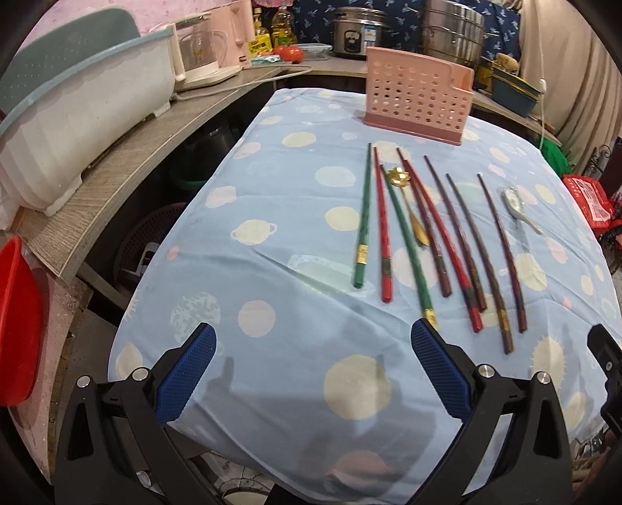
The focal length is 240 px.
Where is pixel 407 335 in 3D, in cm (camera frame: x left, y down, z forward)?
(-7.3, 6.3, 16.3)

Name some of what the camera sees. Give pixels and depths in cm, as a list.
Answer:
- pink holder [418,101]: 31.1 cm
- blue tablecloth [296,218]: 24.0 cm

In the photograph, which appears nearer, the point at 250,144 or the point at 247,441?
the point at 247,441

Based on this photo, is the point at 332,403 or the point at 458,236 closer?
the point at 332,403

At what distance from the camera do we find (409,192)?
261 millimetres

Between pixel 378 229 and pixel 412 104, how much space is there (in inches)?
10.29

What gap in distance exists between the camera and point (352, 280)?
194mm

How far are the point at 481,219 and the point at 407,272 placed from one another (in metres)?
0.136

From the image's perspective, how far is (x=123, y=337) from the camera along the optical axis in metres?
0.167

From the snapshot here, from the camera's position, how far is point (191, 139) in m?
0.538

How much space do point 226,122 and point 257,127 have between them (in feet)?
0.896

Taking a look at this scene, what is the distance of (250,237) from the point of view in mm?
227

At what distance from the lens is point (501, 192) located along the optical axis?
0.262 meters

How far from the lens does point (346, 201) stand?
25.1cm

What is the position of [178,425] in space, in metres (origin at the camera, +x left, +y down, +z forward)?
(0.100, 0.130, 0.123)

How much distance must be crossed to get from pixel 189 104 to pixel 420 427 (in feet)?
1.894

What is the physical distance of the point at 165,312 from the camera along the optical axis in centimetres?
18.3

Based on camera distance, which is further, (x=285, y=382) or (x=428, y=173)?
(x=428, y=173)
